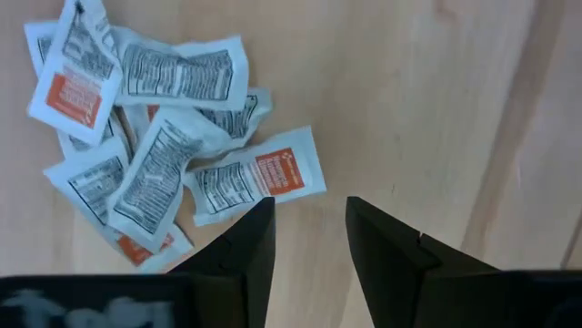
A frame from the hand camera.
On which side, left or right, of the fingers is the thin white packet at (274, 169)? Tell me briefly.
Should be left.
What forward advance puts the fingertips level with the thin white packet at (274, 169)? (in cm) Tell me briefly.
Something like 1.6 centimeters.
